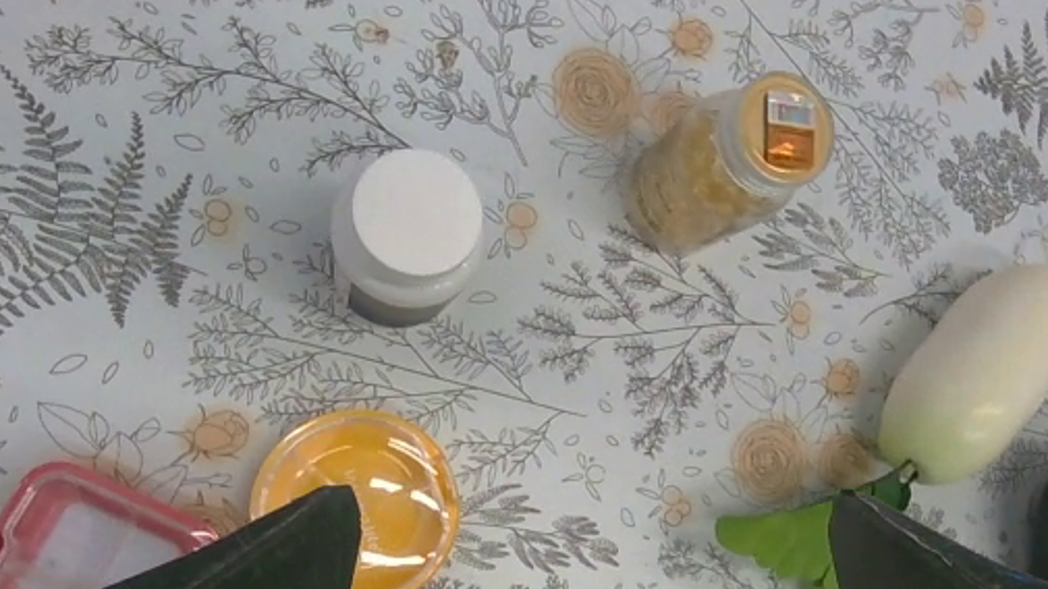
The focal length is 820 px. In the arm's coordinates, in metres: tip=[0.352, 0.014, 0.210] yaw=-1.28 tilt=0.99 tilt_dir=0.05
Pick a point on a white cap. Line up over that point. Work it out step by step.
White cap: at (407, 222)
Spot straight below the gripper: (440, 487)
Error right in the picture ≈ -0.024 m
Error up in the picture ≈ 0.080 m
Picture right, in the arm's axes = (cos(yaw), sin(yaw)) = (cos(-1.28), sin(-1.28)) = (0.287, -0.958)
Picture up, in the arm's axes = (-sin(yaw), cos(yaw)) = (0.958, 0.287)
Move = error right × picture right + error up × picture up = -0.024 × (0.287, -0.958) + 0.080 × (0.958, 0.287) = (0.070, 0.046) m
Goal = tip + move = (0.352, 0.014) + (0.070, 0.046) = (0.422, 0.060) m
Length of the move = √(0.070² + 0.046²) = 0.084 m
Lined up already (within 0.02 m)? 0.084 ≥ 0.02, so no
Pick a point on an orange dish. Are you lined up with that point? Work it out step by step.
Orange dish: at (376, 455)
Spot straight below the gripper: (440, 487)
Error right in the picture ≈ -0.024 m
Error up in the picture ≈ 0.013 m
Picture right, in the arm's axes = (cos(yaw), sin(yaw)) = (cos(-1.28), sin(-1.28)) = (0.287, -0.958)
Picture up, in the arm's axes = (-sin(yaw), cos(yaw)) = (0.958, 0.287)
Move = error right × picture right + error up × picture up = -0.024 × (0.287, -0.958) + 0.013 × (0.958, 0.287) = (0.006, 0.027) m
Goal = tip + move = (0.352, 0.014) + (0.006, 0.027) = (0.358, 0.041) m
Length of the move = √(0.006² + 0.027²) = 0.028 m
Lined up (within 0.02 m)? 0.028 ≥ 0.02, so no
